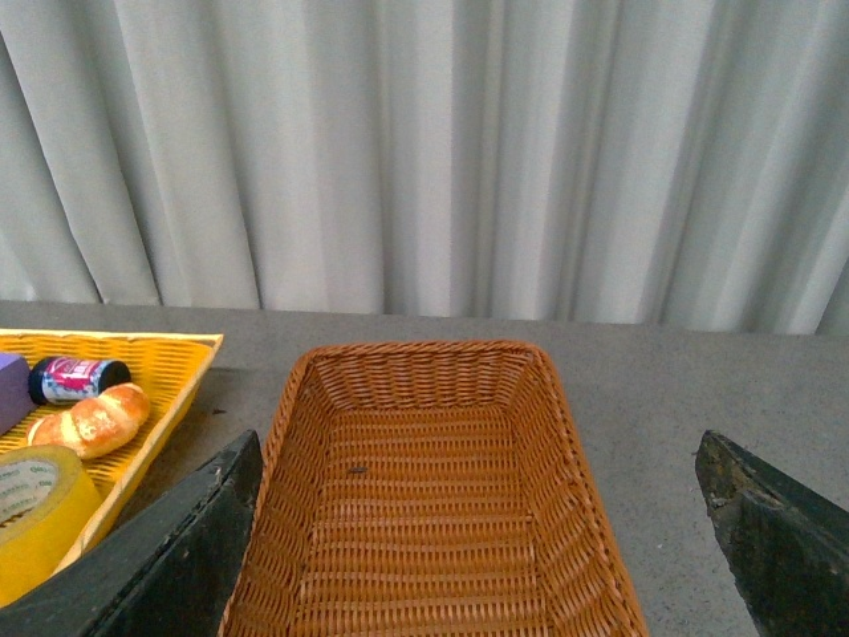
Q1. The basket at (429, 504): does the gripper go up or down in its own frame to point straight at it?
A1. down

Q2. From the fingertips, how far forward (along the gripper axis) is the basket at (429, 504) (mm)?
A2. 214

